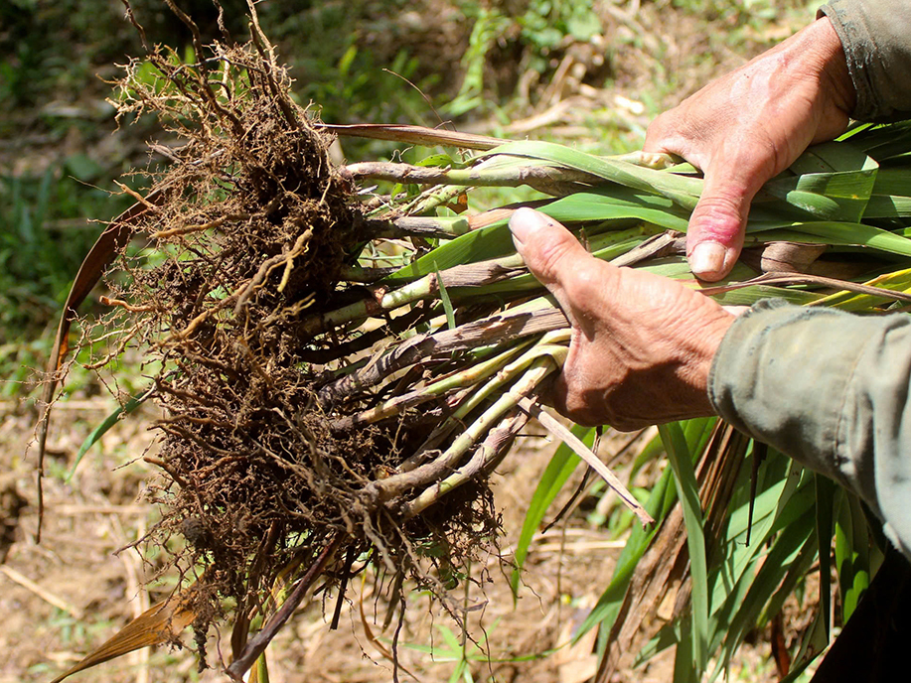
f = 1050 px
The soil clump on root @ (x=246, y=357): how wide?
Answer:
16.1 cm.
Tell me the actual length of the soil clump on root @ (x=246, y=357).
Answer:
29.0 cm.
